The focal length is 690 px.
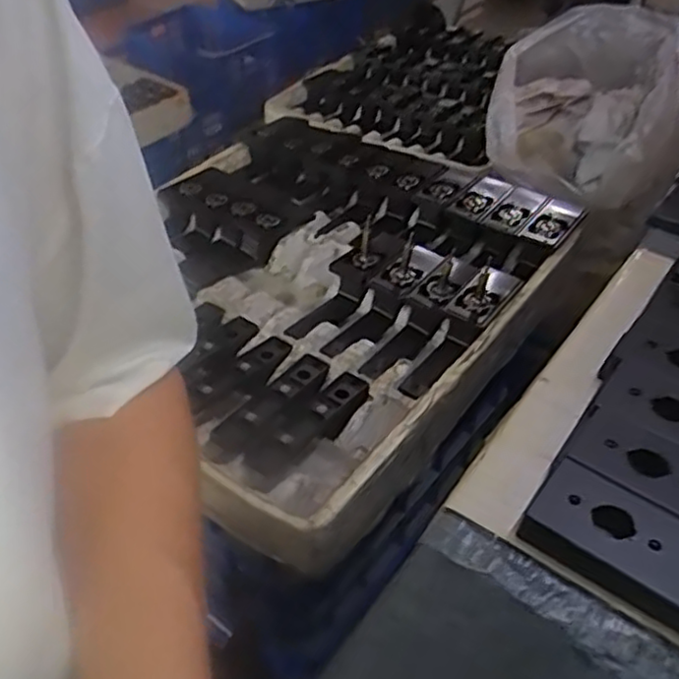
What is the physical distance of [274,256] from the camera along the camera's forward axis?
0.865m

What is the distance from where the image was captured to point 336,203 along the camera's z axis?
0.982 meters

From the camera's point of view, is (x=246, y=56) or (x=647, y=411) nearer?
(x=647, y=411)

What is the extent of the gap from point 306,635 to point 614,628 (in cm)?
51.1

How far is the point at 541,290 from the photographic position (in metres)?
1.241

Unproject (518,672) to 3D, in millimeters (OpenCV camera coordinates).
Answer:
(86, 161, 336)

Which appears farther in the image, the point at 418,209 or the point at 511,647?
the point at 418,209

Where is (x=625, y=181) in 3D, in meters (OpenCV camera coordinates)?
(0.439, -0.243, 1.105)

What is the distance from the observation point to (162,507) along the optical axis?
1.042ft

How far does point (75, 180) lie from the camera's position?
265 millimetres

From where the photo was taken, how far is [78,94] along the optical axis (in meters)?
0.251

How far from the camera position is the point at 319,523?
0.546 m

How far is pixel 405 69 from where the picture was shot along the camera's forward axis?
1459mm

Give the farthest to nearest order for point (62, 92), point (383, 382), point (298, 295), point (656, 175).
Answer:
1. point (656, 175)
2. point (298, 295)
3. point (383, 382)
4. point (62, 92)

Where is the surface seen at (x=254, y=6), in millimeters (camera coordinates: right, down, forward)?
(-327, -1265, 2664)

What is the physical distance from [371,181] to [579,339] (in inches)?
19.95

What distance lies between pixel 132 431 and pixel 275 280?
524 mm

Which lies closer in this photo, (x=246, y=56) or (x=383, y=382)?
(x=383, y=382)

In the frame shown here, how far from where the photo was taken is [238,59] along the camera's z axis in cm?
250.7

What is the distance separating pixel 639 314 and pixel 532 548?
21.2cm

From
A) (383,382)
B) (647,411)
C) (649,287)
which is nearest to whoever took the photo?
(647,411)

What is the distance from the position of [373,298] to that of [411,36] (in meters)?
1.056

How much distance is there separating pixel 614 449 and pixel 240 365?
0.390 metres
